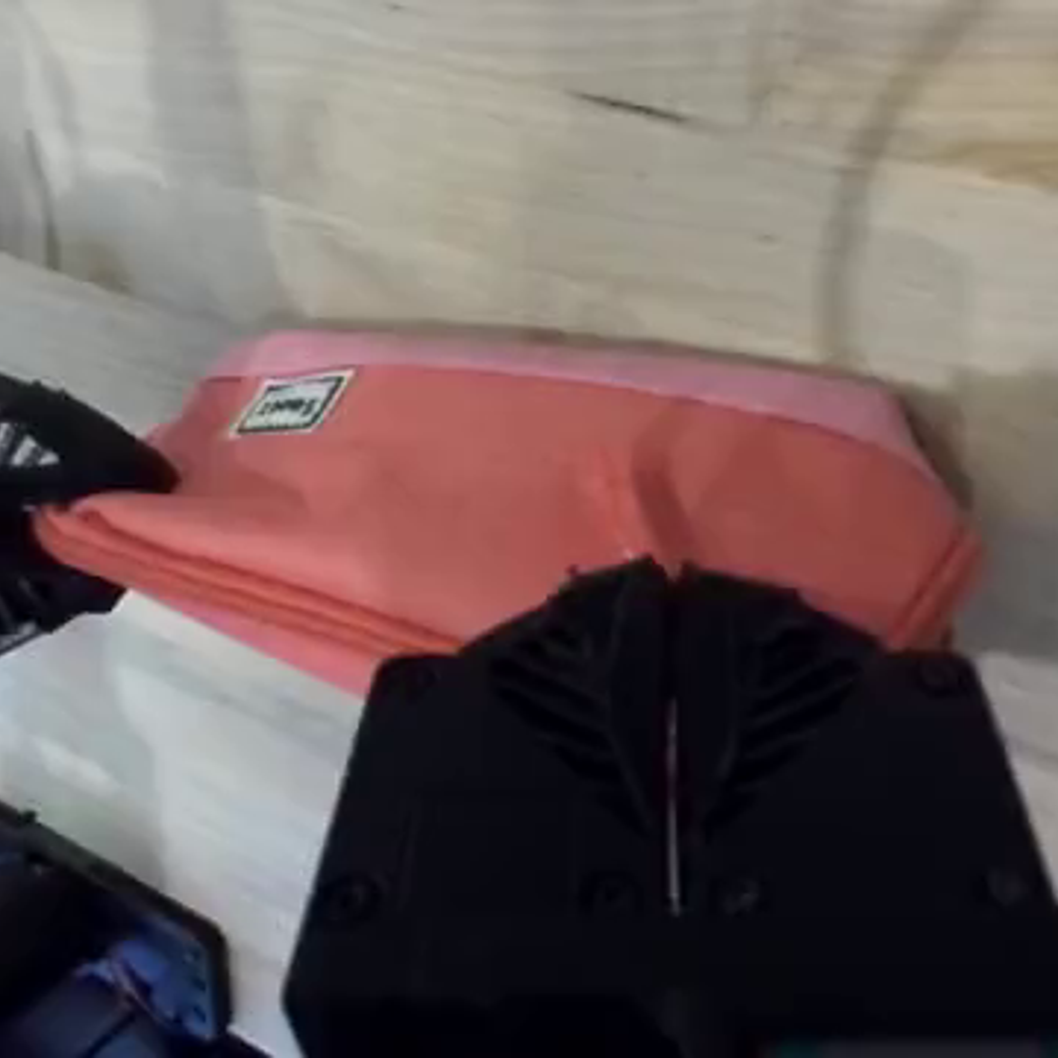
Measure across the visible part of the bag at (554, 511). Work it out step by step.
Actual span ~ 22.1 cm
Edge pixels: (39, 511), (968, 511)
Span in the image = 968 - 39 = 929 px
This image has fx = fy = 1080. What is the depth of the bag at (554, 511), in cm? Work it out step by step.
Distance from the camera = focal length * actual span / span in the image = 1080 * 22.1 / 929 = 25.7 cm
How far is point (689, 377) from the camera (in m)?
0.252
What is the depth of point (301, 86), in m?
0.293
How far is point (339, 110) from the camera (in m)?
0.290
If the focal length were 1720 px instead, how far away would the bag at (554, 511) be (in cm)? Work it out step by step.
Distance from the camera = focal length * actual span / span in the image = 1720 * 22.1 / 929 = 40.9 cm
